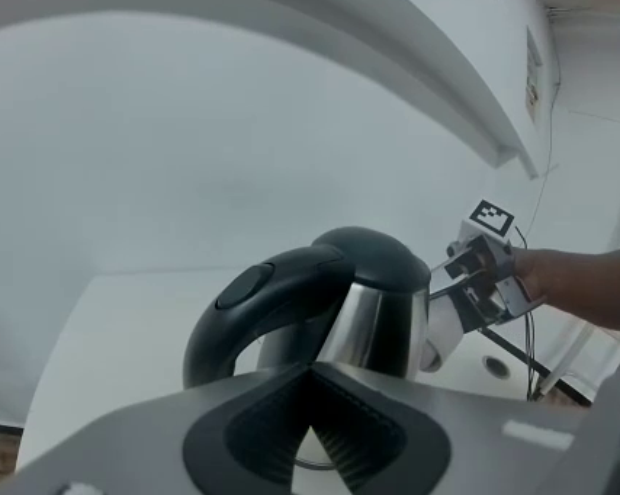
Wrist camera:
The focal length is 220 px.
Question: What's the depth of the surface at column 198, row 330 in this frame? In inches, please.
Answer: 4.4 in

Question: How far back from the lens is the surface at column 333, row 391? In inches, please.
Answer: 3.2 in

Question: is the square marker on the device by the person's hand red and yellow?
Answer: no, it's black and white

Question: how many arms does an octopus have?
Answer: eight

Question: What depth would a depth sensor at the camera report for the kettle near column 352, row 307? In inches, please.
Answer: 5.1 in

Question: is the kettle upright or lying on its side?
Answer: The kettle is upright.

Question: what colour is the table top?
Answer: The table top is white.

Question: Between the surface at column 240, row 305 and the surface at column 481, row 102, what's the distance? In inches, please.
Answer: 40.1 in

